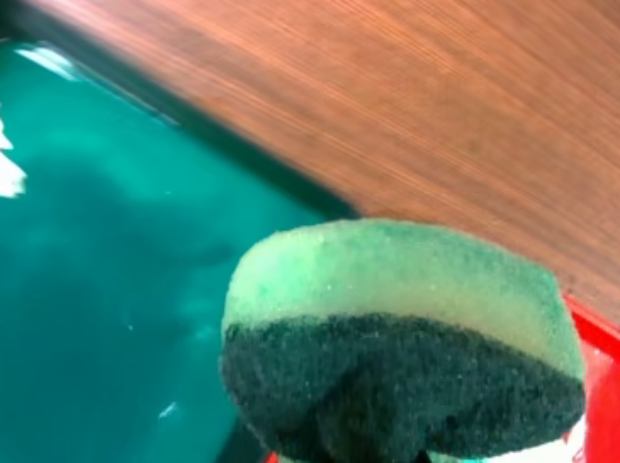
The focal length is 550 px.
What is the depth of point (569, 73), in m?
0.324
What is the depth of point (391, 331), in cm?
7.1
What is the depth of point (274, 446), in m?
0.087
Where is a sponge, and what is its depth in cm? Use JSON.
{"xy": [400, 355], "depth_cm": 7.4}
